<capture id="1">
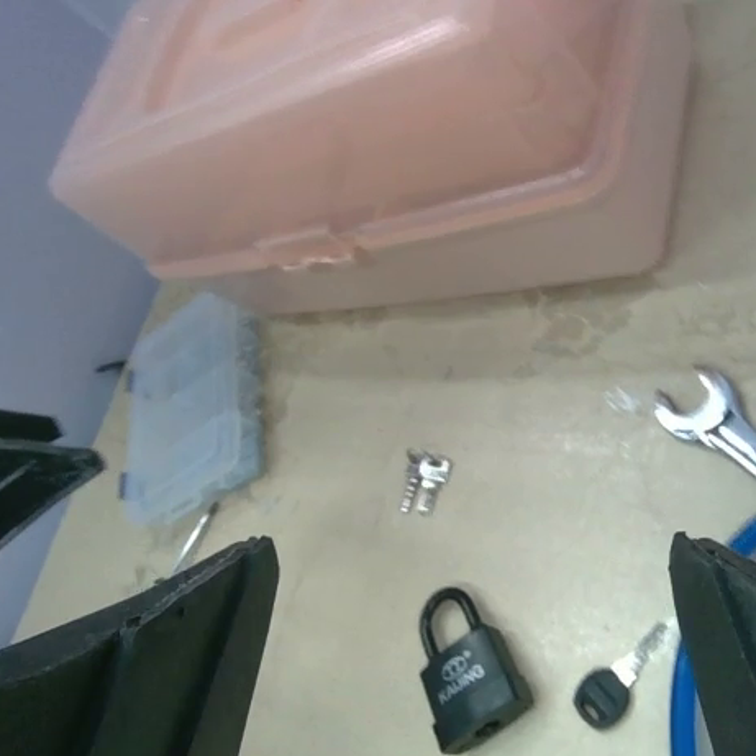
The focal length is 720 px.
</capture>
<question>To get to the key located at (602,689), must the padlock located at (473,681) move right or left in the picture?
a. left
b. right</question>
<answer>b</answer>
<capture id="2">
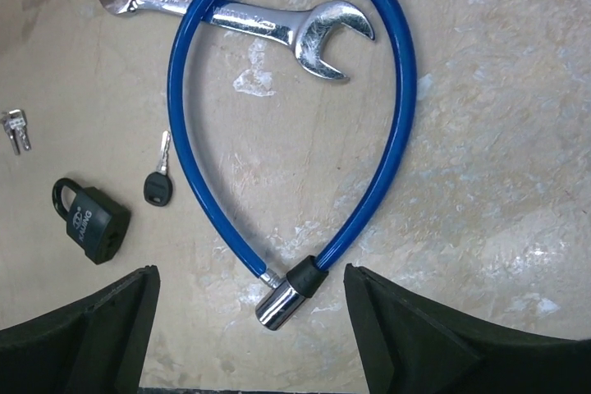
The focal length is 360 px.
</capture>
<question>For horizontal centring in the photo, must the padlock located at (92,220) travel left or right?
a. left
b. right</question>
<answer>b</answer>
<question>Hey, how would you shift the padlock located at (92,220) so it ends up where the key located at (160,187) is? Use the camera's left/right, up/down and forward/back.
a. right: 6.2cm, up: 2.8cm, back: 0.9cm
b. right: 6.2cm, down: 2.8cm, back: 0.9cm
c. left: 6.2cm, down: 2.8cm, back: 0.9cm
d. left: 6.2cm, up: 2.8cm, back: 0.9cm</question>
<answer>a</answer>
